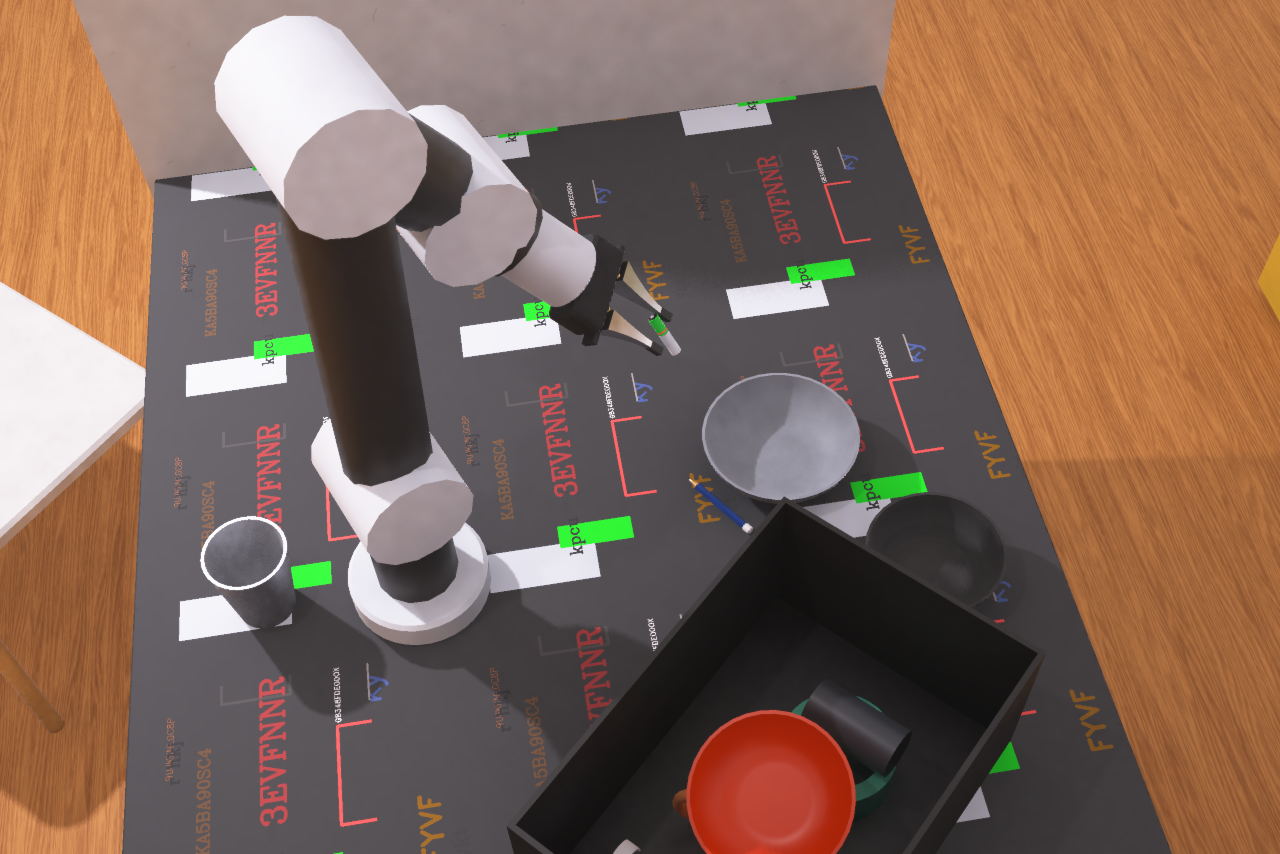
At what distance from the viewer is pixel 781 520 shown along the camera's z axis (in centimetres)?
133.5

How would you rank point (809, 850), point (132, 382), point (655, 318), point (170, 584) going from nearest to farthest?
point (809, 850)
point (655, 318)
point (170, 584)
point (132, 382)

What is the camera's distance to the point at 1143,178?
3.008 metres

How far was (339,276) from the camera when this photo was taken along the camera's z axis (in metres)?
1.064

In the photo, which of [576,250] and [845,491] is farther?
[845,491]

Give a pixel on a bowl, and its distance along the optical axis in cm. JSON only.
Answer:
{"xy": [771, 788], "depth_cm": 123.3}

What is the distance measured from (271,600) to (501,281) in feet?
1.605

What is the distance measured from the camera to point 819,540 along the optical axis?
4.347ft

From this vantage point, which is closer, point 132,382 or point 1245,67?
point 132,382

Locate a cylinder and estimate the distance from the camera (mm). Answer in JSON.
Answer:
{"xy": [858, 727], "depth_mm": 1268}

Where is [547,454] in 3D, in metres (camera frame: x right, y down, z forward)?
(-0.097, 0.029, 1.566)

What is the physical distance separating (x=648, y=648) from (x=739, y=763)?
210 mm

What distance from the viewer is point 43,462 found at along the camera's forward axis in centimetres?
209.5

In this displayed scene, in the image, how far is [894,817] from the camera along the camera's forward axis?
1.317m

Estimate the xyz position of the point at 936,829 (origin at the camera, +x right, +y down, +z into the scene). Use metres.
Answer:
(0.239, 0.324, 1.198)

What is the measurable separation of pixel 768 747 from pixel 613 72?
35.90 inches

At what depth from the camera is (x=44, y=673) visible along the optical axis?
241.3cm

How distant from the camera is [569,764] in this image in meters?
1.184

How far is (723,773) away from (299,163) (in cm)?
61.4
